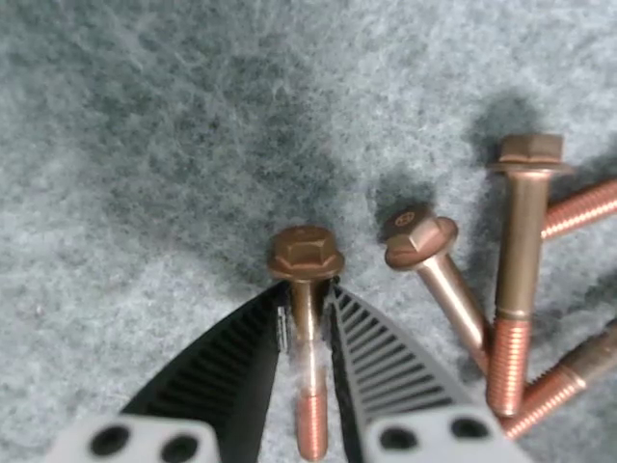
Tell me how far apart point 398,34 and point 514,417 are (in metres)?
0.11

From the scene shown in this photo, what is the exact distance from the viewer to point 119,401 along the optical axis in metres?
0.14

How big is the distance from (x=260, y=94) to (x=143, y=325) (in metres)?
0.08

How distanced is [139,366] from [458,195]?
10.5 centimetres

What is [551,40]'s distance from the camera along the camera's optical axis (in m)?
0.10

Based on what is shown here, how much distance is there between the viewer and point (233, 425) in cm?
8.4

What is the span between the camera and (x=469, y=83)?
0.334 feet

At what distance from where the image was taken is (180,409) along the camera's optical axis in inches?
3.23

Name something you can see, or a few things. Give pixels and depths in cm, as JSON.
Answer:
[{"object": "bolt shank", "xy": [308, 333], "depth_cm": 11.5}]

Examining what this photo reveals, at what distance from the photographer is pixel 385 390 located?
3.30 inches

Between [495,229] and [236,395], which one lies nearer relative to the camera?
[236,395]

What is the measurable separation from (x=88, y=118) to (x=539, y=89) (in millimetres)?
108

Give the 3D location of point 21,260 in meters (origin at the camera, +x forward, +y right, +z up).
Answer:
(0.123, -0.081, -0.008)

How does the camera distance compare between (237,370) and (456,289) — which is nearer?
(237,370)

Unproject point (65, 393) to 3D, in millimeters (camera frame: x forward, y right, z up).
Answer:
(134, -75, -50)

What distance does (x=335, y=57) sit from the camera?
99 millimetres

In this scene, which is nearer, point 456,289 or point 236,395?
point 236,395

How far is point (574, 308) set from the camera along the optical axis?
121 mm
